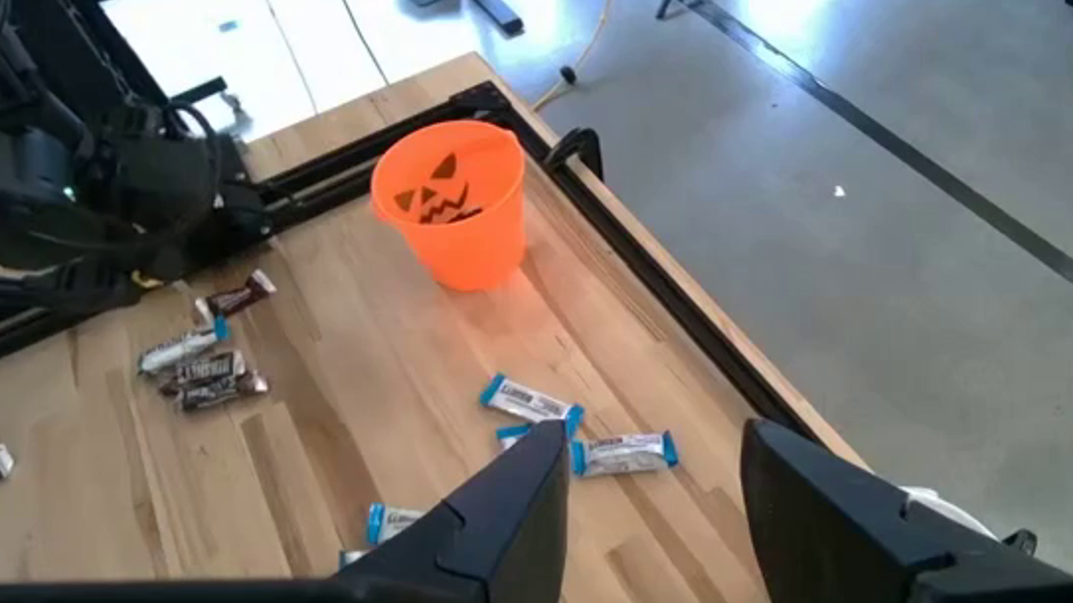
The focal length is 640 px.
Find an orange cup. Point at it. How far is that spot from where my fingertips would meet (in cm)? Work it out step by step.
Where the fingertips would meet: pixel (666, 445), depth ~ 10.9 cm
Orange cup: pixel (447, 196), depth ~ 70.3 cm
Forward = object depth - fingertip depth = 70.3 - 10.9 = 59.4 cm
Right of the fingertips ~ -18.2 cm
Down from the fingertips ~ -17.1 cm
Total distance = sqrt(forward**2 + right**2 + down**2) = sqrt(59.4**2 + (-18.2)**2 + (-17.1)**2) = 64.4 cm
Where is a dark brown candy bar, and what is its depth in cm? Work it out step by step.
Position in the image: (228, 303)
Edges: (201, 313), (270, 278)
Span in the image = sqrt((270 - 201)**2 + (313 - 278)**2) = 77 px
Physical span ~ 8.0 cm
Depth = focal length * physical span / span in the image = 640 * 8.0 / 77 = 66.5 cm
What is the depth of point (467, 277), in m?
0.652
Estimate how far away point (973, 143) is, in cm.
199.4
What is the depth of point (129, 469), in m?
0.581
